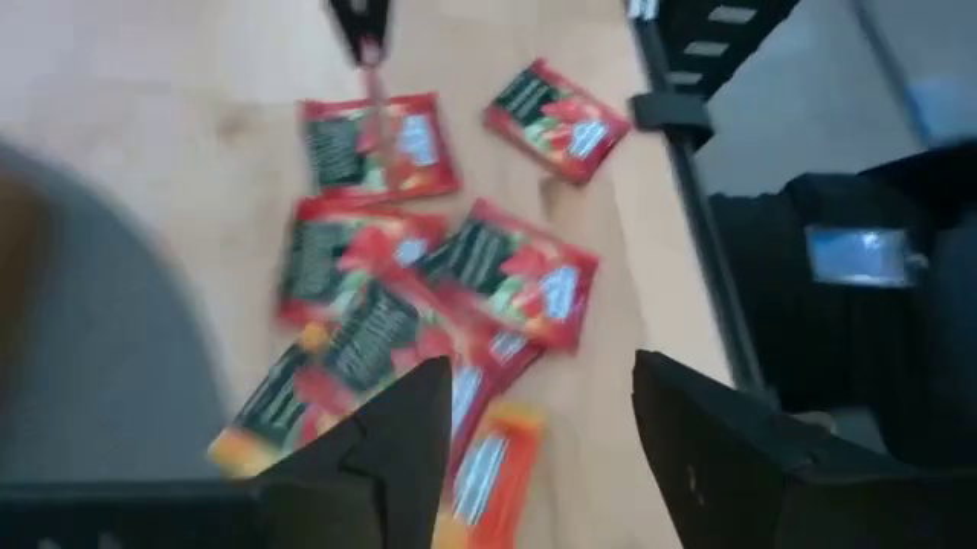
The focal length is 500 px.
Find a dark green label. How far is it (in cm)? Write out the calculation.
Position in the image: (377, 330)
Edge pixels: (343, 382), (400, 299)
Apparent size = √((400 − 343)² + (382 − 299)²) = 101 px
Real size ≈ 4.5 cm
Distance from the camera = focal length × real size ÷ apparent size = 500 × 4.5 ÷ 101 = 22.3 cm
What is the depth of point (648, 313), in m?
0.268
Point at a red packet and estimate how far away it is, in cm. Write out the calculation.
Position in the image: (544, 113)
Edge pixels: (507, 87), (606, 157)
Apparent size = √((606 − 507)² + (157 − 87)²) = 121 px
Real size ≈ 7.3 cm
Distance from the camera = focal length × real size ÷ apparent size = 500 × 7.3 ÷ 121 = 30.2 cm
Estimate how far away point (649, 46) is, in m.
0.349
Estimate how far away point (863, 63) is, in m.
1.741
